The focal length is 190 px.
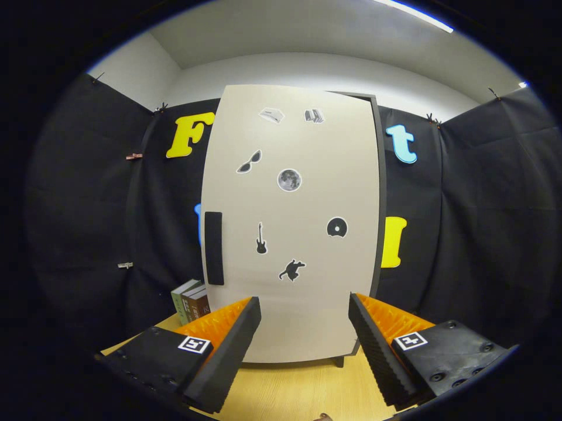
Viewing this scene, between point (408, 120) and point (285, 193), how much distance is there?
1190 mm

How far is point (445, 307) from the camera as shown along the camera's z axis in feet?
2.316

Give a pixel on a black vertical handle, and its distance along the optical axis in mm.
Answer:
[213,248], 322 mm

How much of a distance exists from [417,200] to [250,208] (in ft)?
3.258

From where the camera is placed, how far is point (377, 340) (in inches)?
2.75

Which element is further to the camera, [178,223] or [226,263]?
[178,223]

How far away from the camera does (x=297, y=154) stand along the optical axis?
353 mm

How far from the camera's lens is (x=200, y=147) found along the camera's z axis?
0.927 m

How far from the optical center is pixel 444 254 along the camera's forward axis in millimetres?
813

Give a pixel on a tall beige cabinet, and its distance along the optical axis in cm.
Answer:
(299, 234), 35.0 cm

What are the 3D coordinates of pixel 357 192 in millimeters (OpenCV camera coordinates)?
(155, -44, 367)

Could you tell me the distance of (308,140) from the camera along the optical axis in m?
0.358

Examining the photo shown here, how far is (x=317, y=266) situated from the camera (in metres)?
0.351

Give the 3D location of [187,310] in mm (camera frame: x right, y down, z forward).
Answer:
(-343, 390, 529)

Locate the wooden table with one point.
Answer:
(299, 392)

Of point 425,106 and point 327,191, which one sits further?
point 425,106

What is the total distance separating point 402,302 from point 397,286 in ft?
0.519

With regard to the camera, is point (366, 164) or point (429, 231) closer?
point (366, 164)

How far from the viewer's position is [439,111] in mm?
923

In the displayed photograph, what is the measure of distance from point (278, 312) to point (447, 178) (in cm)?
127.3
